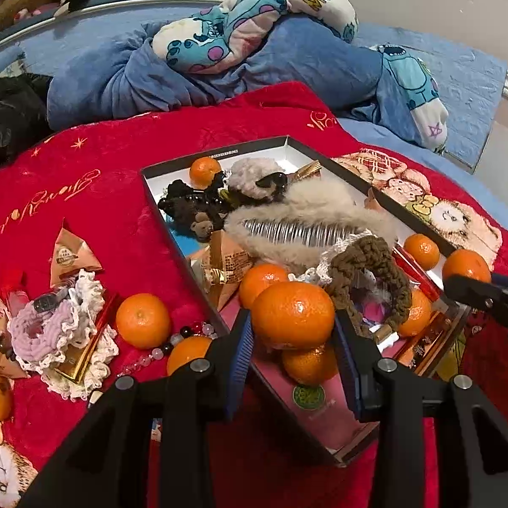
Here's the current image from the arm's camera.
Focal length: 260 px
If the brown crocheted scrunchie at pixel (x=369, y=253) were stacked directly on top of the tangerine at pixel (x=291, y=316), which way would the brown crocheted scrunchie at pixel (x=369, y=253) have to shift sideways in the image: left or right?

Left.

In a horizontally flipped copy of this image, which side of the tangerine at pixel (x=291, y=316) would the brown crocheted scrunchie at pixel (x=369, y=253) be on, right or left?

Left.

